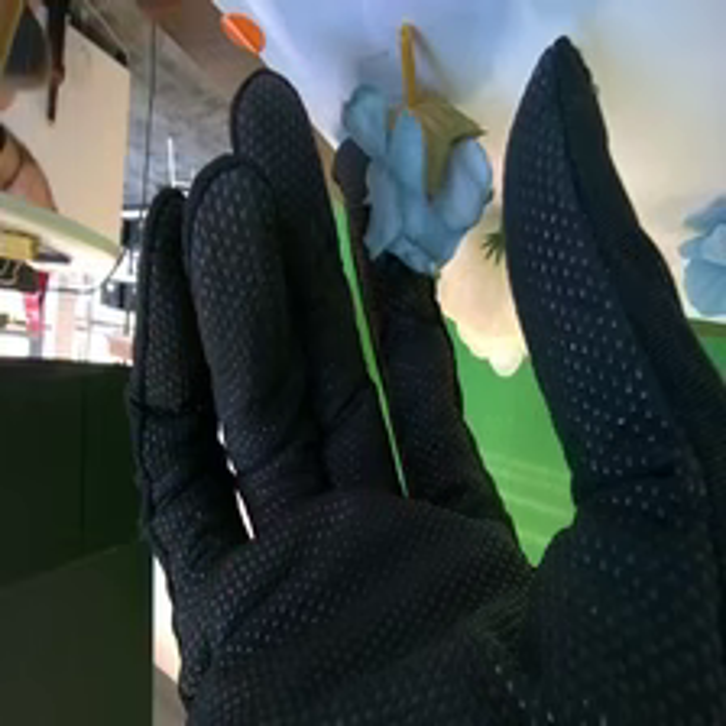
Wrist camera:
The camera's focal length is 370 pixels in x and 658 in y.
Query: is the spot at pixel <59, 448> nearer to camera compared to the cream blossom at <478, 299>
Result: nope
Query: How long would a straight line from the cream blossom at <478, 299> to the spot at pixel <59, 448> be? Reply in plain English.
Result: That's roughly 53.7 centimeters.
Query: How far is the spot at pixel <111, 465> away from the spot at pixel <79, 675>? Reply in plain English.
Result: About 16.0 centimeters apart.
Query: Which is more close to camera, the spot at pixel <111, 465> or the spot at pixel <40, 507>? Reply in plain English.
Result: I'd say the spot at pixel <40, 507>.
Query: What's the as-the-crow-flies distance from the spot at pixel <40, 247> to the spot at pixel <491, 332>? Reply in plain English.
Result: Looks like 49.9 centimeters.
